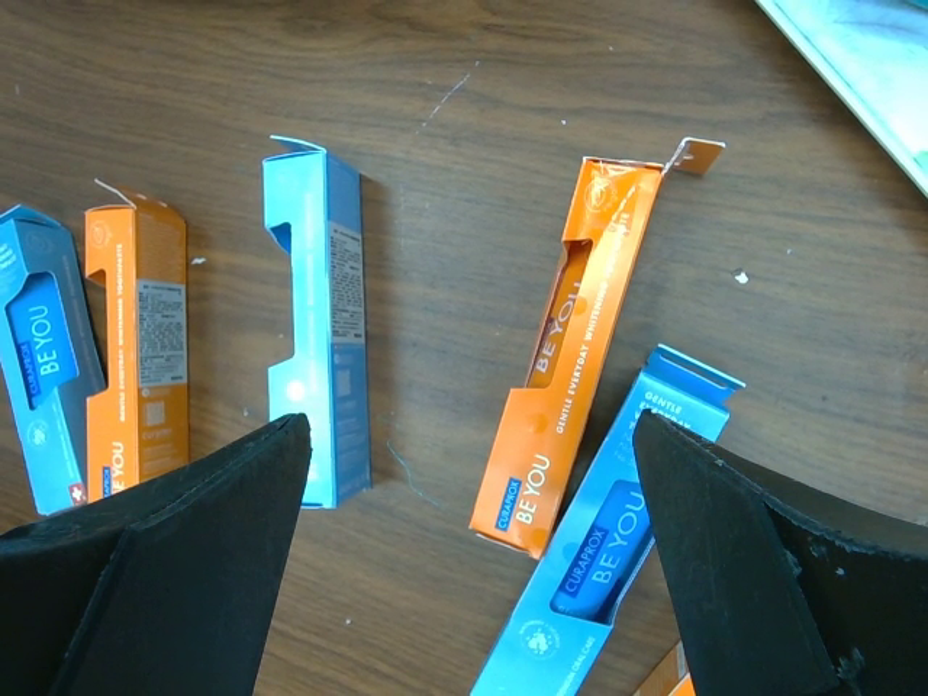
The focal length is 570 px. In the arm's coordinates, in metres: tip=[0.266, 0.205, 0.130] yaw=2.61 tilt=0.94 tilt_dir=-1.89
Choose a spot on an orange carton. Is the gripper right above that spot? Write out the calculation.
Orange carton: at (543, 424)
Going straight down, the gripper lands at: (528, 409)
Gap right in the picture ≈ 0.006 m
Gap up in the picture ≈ -0.006 m
Picture right, in the arm's axes = (cos(yaw), sin(yaw)) = (cos(2.61), sin(2.61)) = (-0.862, 0.507)
Picture up, in the arm's axes = (-sin(yaw), cos(yaw)) = (-0.507, -0.862)
Move = gap right × picture right + gap up × picture up = 0.006 × (-0.862, 0.507) + (-0.006) × (-0.507, -0.862) = (-0.002, 0.008) m
Target = tip + move = (0.266, 0.205) + (-0.002, 0.008) = (0.264, 0.213) m
Length of the move = √((-0.002)² + 0.008²) = 0.008 m
Lined up (within 0.02 m)? 0.008 < 0.02, so yes
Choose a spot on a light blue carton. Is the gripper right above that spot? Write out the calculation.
Light blue carton: at (553, 638)
Going straight down, the gripper lands at: (528, 409)
Gap right in the picture ≈ 0.009 m
Gap up in the picture ≈ -0.094 m
Picture right, in the arm's axes = (cos(yaw), sin(yaw)) = (cos(2.61), sin(2.61)) = (-0.862, 0.507)
Picture up, in the arm's axes = (-sin(yaw), cos(yaw)) = (-0.507, -0.862)
Move = gap right × picture right + gap up × picture up = 0.009 × (-0.862, 0.507) + (-0.094) × (-0.507, -0.862) = (0.040, 0.086) m
Target = tip + move = (0.266, 0.205) + (0.040, 0.086) = (0.306, 0.291) m
Length of the move = √(0.040² + 0.086²) = 0.095 m
Lined up (within 0.02 m)? 0.095 ≥ 0.02, so no
